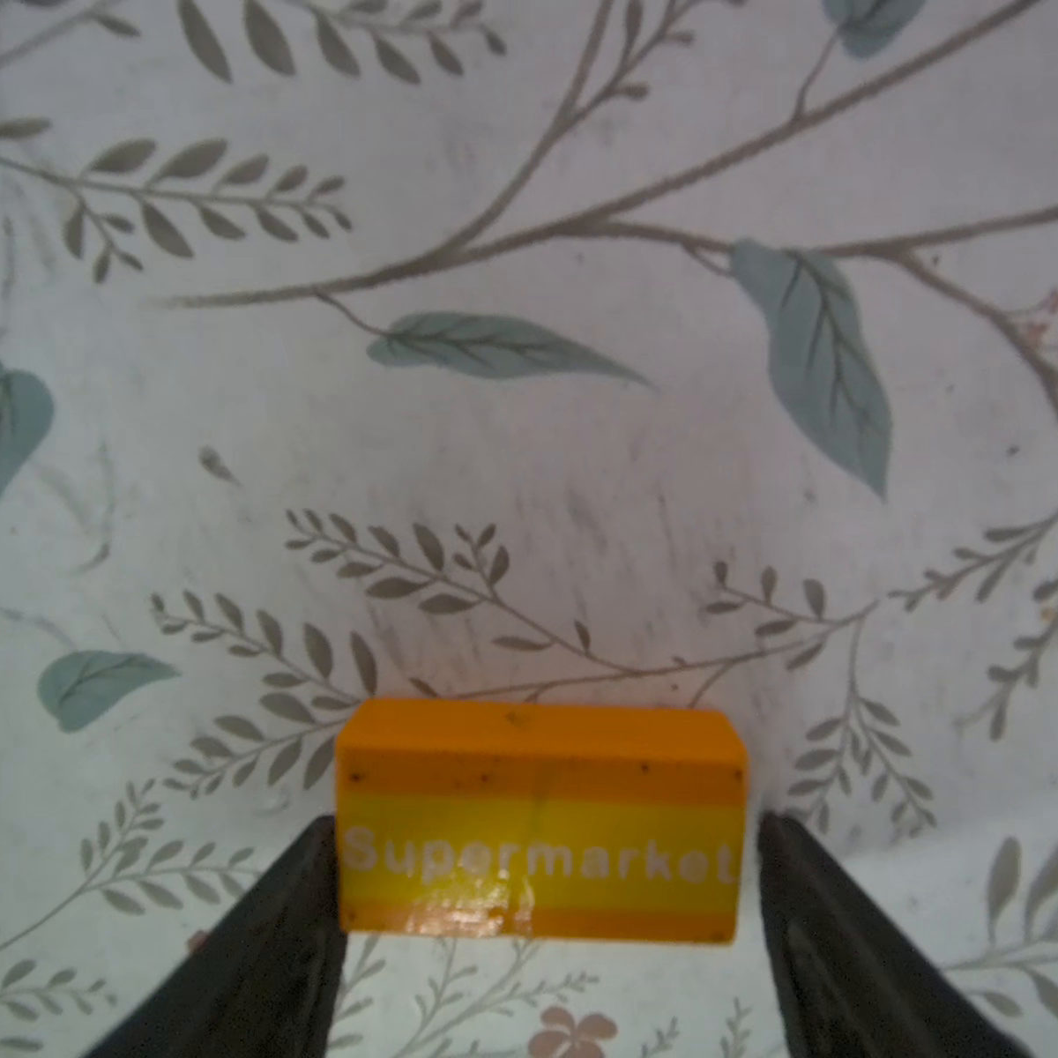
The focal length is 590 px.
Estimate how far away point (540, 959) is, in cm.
10.2
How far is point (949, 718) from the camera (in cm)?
9.5
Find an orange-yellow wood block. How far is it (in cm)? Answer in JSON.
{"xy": [537, 821], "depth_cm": 8.2}
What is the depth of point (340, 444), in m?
0.091
